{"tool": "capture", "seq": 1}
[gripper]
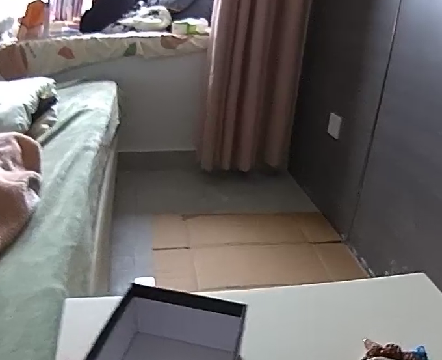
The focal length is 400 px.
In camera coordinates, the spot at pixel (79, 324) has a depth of thirty-five centimetres.
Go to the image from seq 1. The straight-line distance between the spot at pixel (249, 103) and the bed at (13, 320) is one hundred forty-five centimetres.
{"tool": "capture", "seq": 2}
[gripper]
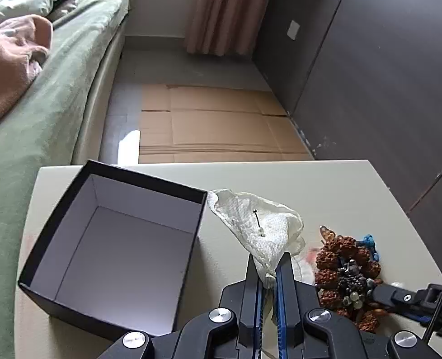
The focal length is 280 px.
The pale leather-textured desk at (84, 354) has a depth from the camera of fifteen centimetres.
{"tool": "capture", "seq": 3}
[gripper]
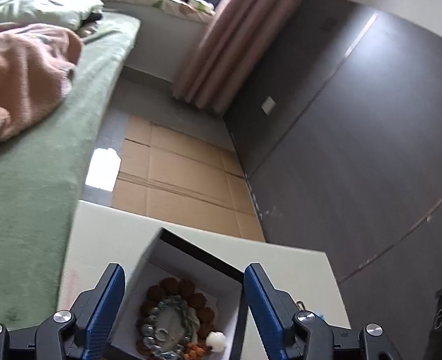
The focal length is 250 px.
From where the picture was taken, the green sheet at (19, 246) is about sixteen centimetres away.
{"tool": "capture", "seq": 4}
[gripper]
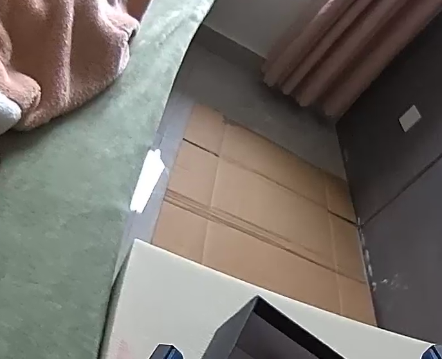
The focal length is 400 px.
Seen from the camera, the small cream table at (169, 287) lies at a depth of twenty-eight centimetres.
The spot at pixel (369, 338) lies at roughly thirty-five centimetres from the camera.
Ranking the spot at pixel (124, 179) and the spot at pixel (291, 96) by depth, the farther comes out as the spot at pixel (291, 96).
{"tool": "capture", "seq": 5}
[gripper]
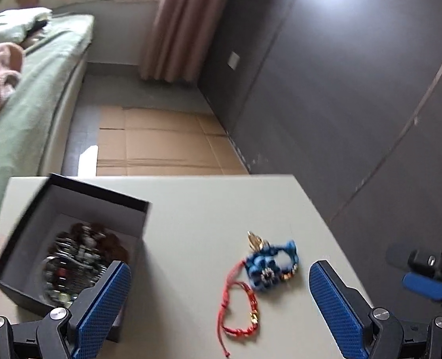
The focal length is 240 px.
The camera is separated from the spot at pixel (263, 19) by one hundred two centimetres.
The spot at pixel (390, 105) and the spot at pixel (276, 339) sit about sixty-four centimetres from each other.
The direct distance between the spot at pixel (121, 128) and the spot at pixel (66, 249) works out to one hundred two centimetres.
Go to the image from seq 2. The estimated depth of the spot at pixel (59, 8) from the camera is sixty centimetres.
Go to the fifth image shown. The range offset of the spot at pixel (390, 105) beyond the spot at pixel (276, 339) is thirty-three centimetres.
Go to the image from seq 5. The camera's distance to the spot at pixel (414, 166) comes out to forty-eight centimetres.
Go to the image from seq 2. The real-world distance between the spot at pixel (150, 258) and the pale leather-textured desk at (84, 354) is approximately ten centimetres.
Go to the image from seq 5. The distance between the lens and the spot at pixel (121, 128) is one hundred eight centimetres.
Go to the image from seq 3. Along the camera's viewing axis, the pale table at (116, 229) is twenty-four centimetres out.
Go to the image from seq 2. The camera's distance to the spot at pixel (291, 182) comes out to thirty-one centimetres.
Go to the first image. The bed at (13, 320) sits thirty-five centimetres from the camera.
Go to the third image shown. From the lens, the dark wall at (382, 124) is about seventy-three centimetres away.
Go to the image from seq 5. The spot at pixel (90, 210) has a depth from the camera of twenty-one centimetres.
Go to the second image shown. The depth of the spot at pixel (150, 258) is twenty-two centimetres.
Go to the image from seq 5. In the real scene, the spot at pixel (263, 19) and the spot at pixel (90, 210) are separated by one hundred twenty-one centimetres, point to point.
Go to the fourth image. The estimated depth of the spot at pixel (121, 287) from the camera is twenty-six centimetres.
